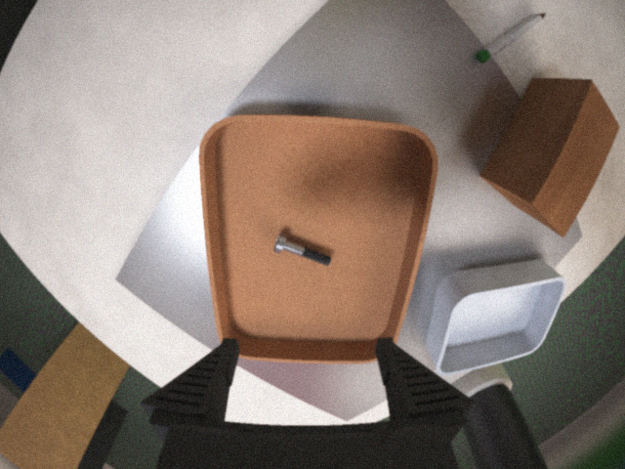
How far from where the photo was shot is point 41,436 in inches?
27.61

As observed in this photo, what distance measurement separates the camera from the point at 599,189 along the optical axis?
0.209 meters

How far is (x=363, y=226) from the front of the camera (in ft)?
0.712

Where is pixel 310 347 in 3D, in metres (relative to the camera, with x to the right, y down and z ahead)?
(-0.002, 0.102, 0.257)

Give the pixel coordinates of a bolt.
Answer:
(300, 250)

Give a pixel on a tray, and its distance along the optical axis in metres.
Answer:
[321, 210], 0.211 metres

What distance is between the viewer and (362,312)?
250 mm

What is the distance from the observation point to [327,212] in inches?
8.35

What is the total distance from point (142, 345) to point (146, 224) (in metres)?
0.156

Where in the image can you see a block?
[553,149]

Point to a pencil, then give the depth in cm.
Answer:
(509, 37), 15.1 cm

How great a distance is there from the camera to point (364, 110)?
0.610 ft

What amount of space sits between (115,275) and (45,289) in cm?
170.8

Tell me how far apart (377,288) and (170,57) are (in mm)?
240

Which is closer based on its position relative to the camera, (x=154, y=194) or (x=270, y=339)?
(x=154, y=194)

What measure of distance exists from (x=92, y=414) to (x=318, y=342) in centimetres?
155.5

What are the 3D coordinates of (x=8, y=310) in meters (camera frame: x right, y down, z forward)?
(-2.241, 0.567, 1.317)

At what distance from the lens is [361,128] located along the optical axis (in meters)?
0.188

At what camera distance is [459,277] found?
0.754ft

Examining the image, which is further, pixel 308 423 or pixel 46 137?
pixel 308 423

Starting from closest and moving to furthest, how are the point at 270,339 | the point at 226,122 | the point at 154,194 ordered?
the point at 226,122
the point at 154,194
the point at 270,339
